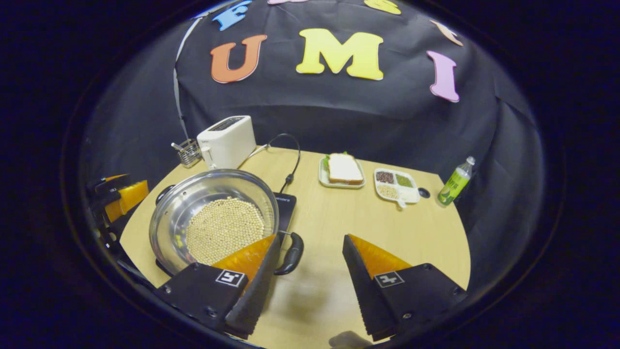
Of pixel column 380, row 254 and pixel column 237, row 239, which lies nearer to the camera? pixel column 380, row 254
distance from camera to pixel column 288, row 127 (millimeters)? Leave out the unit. 665
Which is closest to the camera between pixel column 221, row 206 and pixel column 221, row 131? pixel column 221, row 206
